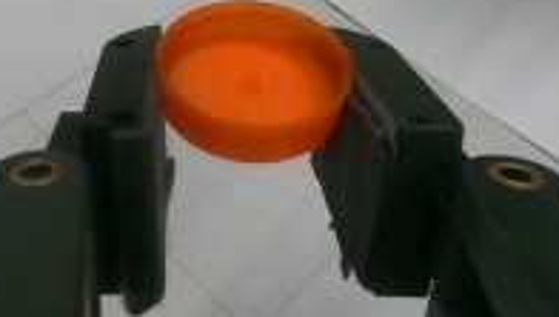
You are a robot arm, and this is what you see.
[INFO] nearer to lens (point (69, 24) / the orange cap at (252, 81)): The orange cap at (252, 81).
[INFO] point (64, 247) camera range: 6 cm.
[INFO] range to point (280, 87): 10 cm.
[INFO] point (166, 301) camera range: 15 cm.
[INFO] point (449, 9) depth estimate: 23 cm.
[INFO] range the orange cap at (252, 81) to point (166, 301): 7 cm.
